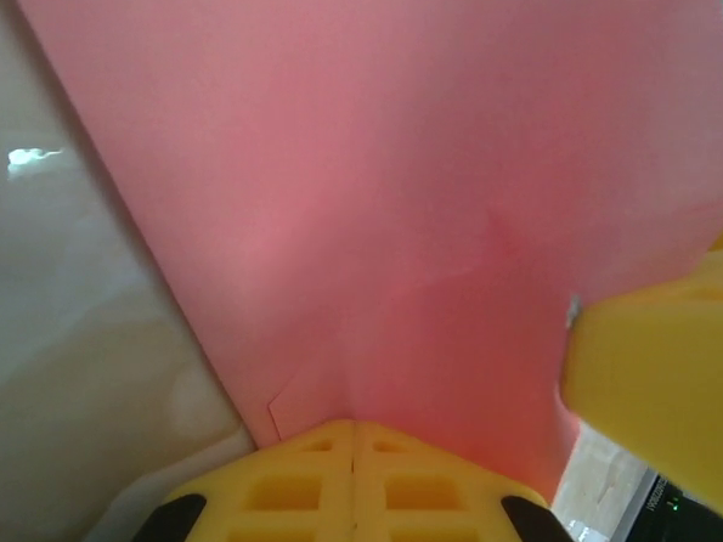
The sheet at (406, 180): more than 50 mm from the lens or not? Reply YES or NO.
YES.

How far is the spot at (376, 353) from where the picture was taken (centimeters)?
Somewhere near 8.5 cm.

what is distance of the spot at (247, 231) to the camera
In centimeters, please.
Roughly 6.6 cm.

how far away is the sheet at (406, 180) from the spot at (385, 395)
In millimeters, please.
About 38 mm, straight-line.

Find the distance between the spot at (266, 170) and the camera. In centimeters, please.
That's 6.6 cm.

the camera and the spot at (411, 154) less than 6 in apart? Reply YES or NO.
YES.

